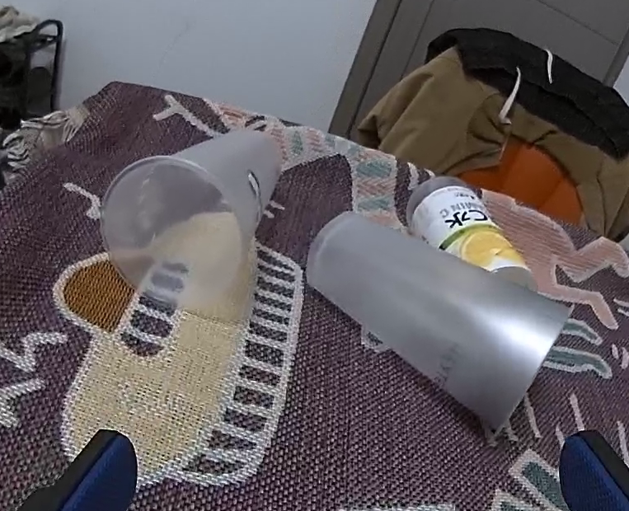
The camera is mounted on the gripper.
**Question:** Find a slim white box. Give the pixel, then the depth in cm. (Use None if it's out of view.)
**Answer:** None

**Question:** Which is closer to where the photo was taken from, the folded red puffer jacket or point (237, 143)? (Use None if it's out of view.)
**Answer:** None

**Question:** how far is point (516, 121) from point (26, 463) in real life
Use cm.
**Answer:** The distance is about 102.4 cm.

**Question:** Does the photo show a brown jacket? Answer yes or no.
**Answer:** Yes

